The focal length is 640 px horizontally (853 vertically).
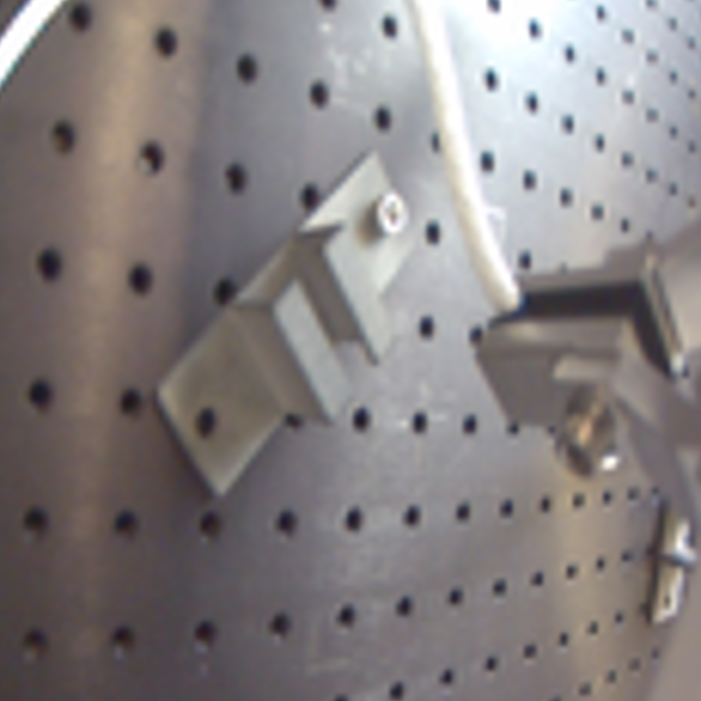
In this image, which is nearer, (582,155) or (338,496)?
(338,496)

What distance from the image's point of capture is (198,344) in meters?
0.17

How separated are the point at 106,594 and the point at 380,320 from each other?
0.10 meters

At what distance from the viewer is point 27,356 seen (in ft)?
0.49

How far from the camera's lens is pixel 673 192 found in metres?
0.33

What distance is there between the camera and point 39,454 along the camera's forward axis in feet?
0.50

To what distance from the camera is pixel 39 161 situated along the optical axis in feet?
0.48

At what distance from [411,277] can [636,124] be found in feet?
0.54

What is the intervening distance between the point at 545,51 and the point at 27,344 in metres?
0.22

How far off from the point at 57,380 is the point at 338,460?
0.09 metres

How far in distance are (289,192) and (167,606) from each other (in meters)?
0.10

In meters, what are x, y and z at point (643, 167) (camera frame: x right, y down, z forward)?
(0.151, -0.071, 0.303)

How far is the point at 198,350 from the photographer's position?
0.566ft

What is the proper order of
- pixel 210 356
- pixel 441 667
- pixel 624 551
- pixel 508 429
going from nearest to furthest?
pixel 210 356, pixel 441 667, pixel 508 429, pixel 624 551

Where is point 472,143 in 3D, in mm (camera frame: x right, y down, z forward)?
(45, -58, 232)

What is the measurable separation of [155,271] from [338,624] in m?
0.11

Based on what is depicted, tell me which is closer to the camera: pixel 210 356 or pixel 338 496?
pixel 210 356

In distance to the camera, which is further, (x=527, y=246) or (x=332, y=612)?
(x=527, y=246)

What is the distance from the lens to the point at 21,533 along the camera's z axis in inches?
5.86

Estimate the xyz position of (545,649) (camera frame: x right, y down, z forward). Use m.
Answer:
(0.089, 0.103, 0.272)

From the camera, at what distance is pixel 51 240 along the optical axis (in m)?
0.15

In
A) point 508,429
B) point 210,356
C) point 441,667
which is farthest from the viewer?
point 508,429

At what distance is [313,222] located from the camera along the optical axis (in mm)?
191
